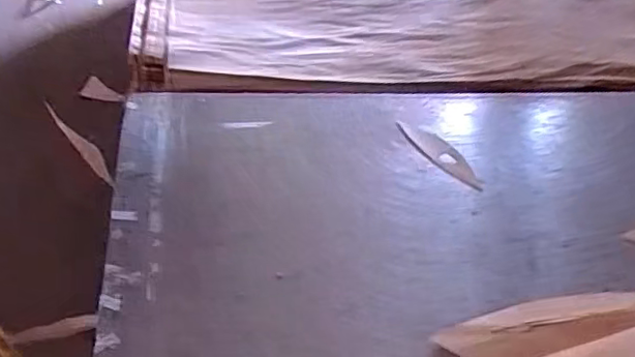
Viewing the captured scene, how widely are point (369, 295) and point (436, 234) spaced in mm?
144

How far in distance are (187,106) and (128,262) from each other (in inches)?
12.49

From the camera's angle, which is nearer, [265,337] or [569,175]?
[265,337]

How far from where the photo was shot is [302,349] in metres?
0.723

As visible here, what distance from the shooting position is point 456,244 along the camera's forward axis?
2.755 ft

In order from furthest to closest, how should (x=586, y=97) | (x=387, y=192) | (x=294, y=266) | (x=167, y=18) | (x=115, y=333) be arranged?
(x=167, y=18) → (x=586, y=97) → (x=387, y=192) → (x=294, y=266) → (x=115, y=333)

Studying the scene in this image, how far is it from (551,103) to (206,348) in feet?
2.457

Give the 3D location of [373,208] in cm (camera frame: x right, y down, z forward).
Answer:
(7.9, 4.2, 87.2)

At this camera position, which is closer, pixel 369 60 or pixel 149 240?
pixel 149 240

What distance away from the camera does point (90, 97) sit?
7.195 feet

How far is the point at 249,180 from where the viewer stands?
0.898 m

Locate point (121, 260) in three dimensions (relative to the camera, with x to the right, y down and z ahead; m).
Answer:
(-0.247, 0.103, 0.793)

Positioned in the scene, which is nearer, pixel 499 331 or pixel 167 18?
pixel 499 331

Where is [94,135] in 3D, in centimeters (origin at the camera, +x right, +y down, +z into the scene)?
(-73.3, -14.3, 205.0)

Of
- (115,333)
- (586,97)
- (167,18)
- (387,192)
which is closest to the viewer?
(115,333)

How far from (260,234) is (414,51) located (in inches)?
41.64

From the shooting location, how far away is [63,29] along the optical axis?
2.463 m

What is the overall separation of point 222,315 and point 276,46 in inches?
42.13

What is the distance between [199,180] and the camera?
885 millimetres

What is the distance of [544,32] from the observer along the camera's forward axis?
1.790 meters

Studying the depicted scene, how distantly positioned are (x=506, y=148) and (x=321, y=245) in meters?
0.376

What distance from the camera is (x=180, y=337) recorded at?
72.1 cm

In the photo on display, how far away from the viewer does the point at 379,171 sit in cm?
93.1
